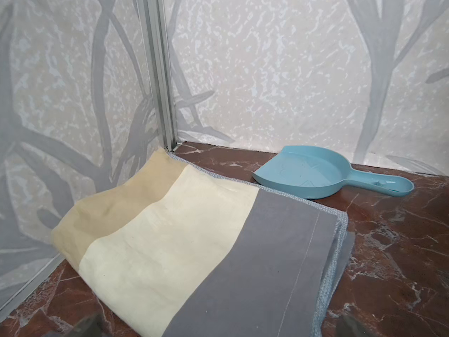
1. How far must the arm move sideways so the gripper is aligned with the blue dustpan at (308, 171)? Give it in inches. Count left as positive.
-5.9
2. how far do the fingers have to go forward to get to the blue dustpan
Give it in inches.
11.7
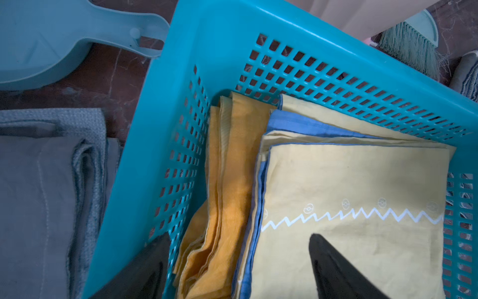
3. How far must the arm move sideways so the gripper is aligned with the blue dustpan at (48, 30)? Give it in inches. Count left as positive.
+6.9
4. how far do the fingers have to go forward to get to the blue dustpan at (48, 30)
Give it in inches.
4.8
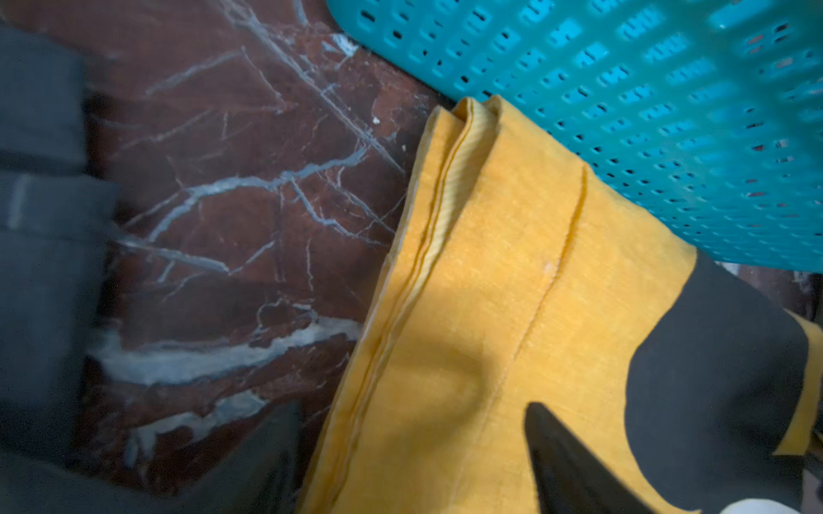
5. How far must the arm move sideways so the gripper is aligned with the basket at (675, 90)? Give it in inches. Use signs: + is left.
-3.2
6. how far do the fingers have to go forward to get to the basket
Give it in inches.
1.5
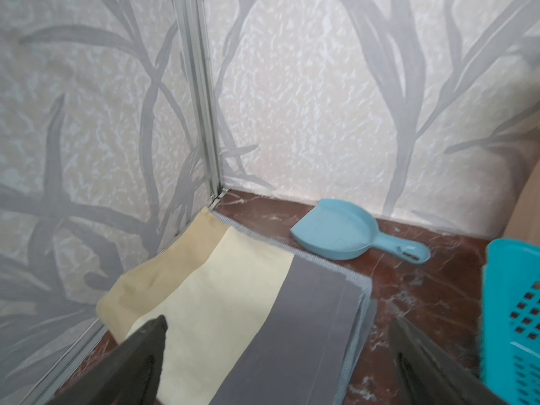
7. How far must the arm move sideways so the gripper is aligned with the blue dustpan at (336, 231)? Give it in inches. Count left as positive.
-4.3
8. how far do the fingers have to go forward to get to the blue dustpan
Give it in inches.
10.8
